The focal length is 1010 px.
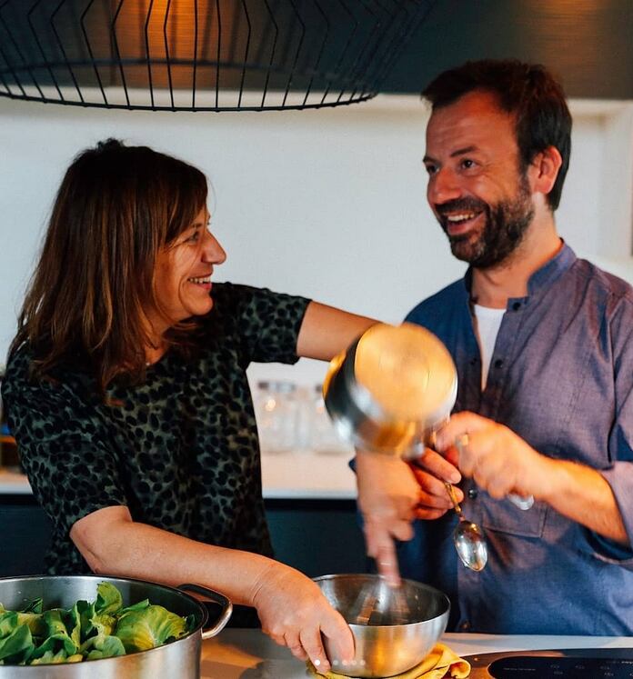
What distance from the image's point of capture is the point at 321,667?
127 centimetres

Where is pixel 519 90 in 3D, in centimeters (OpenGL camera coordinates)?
(39, 48, -195)

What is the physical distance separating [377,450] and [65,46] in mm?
1692

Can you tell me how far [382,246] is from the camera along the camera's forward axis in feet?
10.9

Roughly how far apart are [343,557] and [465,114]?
1.36 m

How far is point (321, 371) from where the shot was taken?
3355 millimetres

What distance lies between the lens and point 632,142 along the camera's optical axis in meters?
2.94

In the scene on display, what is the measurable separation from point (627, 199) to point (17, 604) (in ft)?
7.43

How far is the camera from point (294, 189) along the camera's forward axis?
10.8 feet

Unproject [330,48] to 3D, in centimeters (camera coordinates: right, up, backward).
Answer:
(4, 77, -267)

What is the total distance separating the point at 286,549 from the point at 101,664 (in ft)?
5.83

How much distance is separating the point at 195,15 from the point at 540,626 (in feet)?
3.94

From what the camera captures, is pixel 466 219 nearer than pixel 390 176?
Yes

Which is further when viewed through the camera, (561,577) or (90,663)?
(561,577)

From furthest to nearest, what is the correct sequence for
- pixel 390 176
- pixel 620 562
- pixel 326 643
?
pixel 390 176 → pixel 620 562 → pixel 326 643

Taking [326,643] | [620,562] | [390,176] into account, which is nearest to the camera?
[326,643]

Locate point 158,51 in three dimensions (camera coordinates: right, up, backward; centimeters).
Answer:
(-35, 64, -223)

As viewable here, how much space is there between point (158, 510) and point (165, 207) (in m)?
0.51

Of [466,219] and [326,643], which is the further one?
[466,219]

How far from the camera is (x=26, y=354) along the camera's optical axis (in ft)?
5.57

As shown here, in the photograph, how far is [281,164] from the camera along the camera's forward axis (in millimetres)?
3279

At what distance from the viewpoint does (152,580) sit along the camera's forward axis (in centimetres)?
144

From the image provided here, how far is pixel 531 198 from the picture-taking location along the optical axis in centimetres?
194
